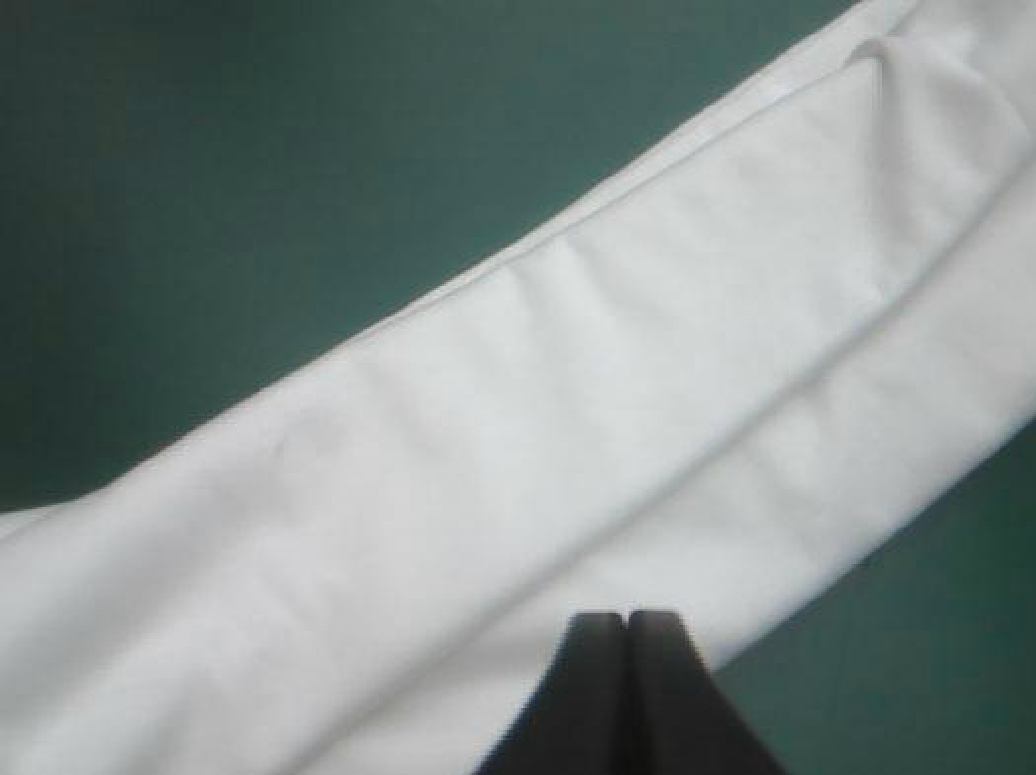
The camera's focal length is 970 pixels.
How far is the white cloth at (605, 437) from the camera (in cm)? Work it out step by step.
Actual size ≈ 12.5 cm
Endpoints: (498, 258), (733, 651)
Size in the image = √((733 - 498)² + (651 - 258)²) = 458 px
Distance = focal length × actual size / size in the image = 970 × 12.5 / 458 = 26.5 cm
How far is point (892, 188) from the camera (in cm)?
30.3
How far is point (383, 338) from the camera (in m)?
0.26
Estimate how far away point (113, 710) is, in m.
0.22
